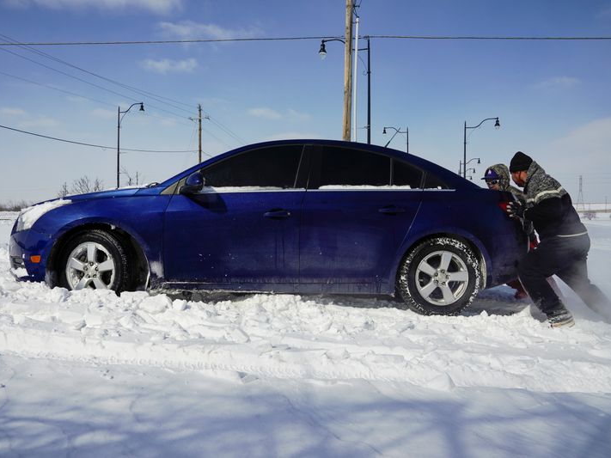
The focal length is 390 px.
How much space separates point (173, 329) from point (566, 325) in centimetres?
320

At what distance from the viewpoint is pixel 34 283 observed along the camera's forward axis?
143 inches

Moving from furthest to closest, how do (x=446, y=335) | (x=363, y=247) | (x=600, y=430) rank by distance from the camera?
(x=363, y=247)
(x=446, y=335)
(x=600, y=430)

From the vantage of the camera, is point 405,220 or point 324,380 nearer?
point 324,380

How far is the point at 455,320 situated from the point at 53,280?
12.2 feet

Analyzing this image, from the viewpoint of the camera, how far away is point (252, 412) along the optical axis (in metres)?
1.80

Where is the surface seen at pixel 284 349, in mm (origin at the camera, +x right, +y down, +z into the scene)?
(-136, 792, 2557)

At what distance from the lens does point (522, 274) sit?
3509mm

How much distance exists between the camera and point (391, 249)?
358cm

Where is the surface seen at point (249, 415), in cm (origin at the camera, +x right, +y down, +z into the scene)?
(-26, 85, 177)

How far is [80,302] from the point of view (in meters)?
3.27

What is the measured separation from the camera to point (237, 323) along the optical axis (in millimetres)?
3110

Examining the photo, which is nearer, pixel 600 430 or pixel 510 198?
pixel 600 430

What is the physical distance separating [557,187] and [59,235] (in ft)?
14.9

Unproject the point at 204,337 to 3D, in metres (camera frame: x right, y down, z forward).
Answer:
(-0.72, 0.78, 2.79)

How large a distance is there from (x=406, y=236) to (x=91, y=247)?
292 centimetres

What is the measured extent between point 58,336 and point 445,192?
335 cm

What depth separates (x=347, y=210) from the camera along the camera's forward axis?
359 cm

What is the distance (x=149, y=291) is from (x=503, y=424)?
11.6ft

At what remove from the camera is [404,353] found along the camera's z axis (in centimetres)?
261

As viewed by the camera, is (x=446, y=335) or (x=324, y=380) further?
(x=446, y=335)

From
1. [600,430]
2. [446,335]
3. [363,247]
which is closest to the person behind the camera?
[600,430]

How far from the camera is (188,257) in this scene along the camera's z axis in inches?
141
